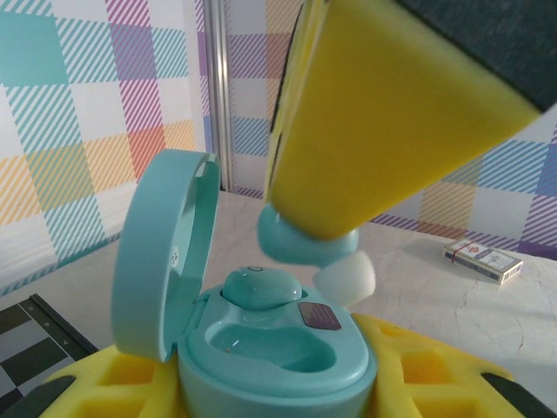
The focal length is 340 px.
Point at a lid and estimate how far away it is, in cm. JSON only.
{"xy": [161, 252], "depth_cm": 4.8}
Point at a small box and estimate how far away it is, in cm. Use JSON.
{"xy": [483, 259], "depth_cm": 49.1}
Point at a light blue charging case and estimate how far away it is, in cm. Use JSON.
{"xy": [270, 353], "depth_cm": 6.4}
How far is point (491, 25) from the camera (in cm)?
4.4
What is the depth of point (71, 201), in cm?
54.5
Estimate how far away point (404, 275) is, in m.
0.489
